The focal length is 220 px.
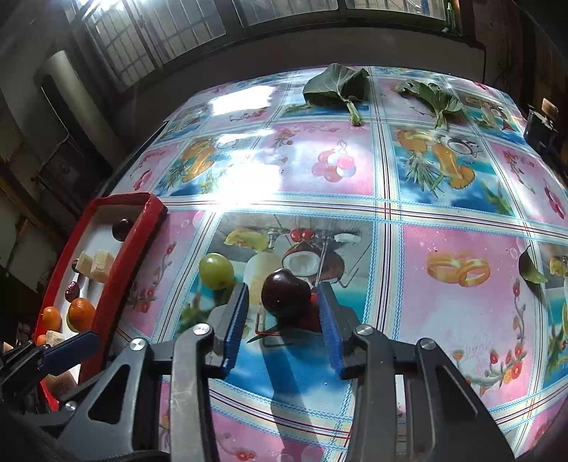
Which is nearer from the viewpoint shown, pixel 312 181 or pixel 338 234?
pixel 338 234

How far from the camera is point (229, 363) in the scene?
69mm

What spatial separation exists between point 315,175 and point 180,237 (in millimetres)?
136

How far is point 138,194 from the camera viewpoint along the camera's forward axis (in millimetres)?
204

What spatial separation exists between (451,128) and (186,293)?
0.335 m

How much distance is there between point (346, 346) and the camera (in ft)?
0.237

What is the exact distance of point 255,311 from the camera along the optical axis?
13.2 centimetres

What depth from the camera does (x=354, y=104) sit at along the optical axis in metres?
0.255

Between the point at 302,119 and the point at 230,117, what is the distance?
0.468ft

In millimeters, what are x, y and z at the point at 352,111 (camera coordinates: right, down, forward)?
(87, -151, 228)

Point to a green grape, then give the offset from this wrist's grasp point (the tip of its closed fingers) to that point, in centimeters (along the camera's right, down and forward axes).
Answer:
(216, 271), offset (-4.3, -1.3, 0.5)

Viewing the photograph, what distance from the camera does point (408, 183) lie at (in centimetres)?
15.6

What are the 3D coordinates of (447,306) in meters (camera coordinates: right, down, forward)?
(0.100, 0.044, 0.099)

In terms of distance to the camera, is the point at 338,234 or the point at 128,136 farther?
the point at 128,136

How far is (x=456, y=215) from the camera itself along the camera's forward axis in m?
0.128

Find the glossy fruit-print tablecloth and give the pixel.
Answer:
(461,320)

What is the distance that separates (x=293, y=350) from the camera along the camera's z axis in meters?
0.112

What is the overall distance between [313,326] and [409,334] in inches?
2.24

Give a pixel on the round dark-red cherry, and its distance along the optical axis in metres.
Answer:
(286,297), 0.110 metres

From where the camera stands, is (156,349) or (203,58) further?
(203,58)
